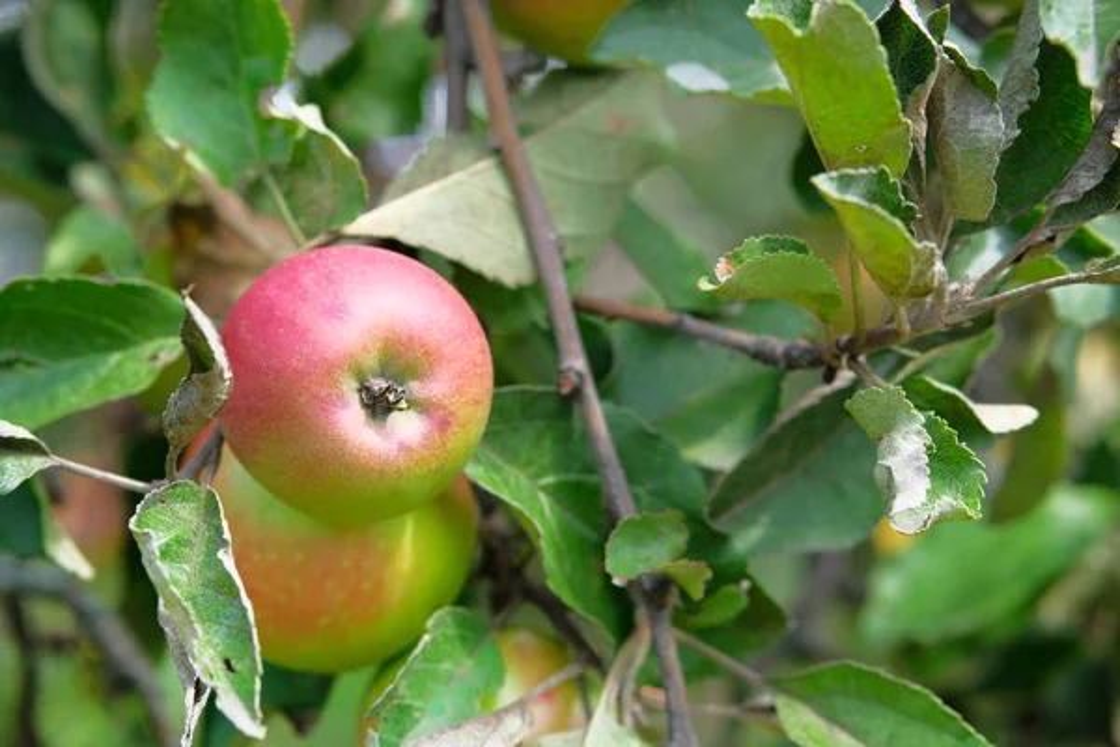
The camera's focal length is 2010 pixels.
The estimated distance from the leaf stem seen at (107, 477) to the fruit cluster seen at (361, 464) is 0.062m.
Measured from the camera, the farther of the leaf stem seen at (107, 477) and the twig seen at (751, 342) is the twig.
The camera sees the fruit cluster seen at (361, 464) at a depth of 0.476m.
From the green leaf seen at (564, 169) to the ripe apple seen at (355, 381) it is 0.154m.
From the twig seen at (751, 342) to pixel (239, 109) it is 0.165m.
